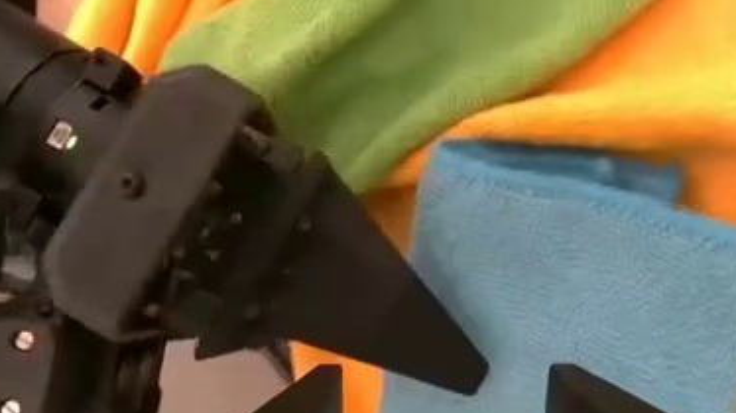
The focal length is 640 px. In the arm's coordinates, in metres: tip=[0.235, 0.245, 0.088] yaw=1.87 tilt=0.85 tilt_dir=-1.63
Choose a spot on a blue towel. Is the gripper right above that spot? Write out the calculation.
Blue towel: at (585, 276)
Where the gripper would land: (648, 336)
Error right in the image ≈ -0.017 m
Error up in the image ≈ 0.015 m
Image right, in the arm's axes = (cos(yaw), sin(yaw)) = (cos(1.87), sin(1.87)) = (-0.295, 0.956)
Image up, in the arm's axes = (-sin(yaw), cos(yaw)) = (-0.956, -0.295)
Move = error right × image right + error up × image up = -0.017 × (-0.295, 0.956) + 0.015 × (-0.956, -0.295) = (-0.009, -0.021) m
Goal = tip + move = (0.235, 0.245) + (-0.009, -0.021) = (0.226, 0.224) m
Distance to move = √((-0.009)² + (-0.021)²) = 0.023 m
Lined up (within 0.02 m)? 0.023 ≥ 0.02, so no
